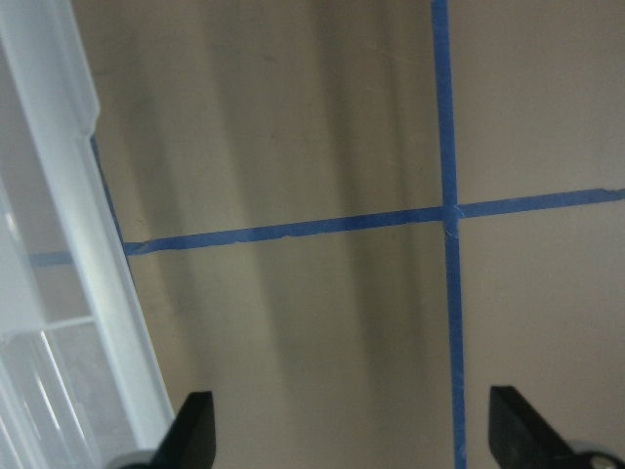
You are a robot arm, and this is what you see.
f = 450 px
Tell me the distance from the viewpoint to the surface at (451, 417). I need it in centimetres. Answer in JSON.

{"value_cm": 36.1}

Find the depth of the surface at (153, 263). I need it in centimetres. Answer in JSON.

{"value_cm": 32.7}

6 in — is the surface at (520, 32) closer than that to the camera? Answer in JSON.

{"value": false}

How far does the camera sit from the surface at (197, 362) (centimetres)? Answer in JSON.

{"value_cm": 35.1}

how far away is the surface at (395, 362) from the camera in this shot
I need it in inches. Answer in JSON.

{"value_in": 13.7}

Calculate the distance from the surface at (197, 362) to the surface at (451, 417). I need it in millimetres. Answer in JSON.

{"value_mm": 206}

